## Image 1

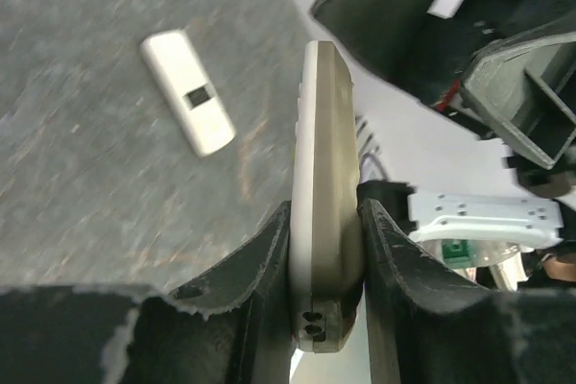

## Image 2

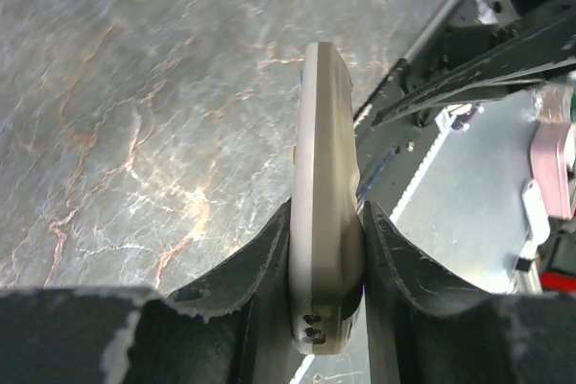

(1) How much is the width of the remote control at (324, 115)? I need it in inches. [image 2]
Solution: 0.8 in
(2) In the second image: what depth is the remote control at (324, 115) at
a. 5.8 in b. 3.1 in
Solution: a
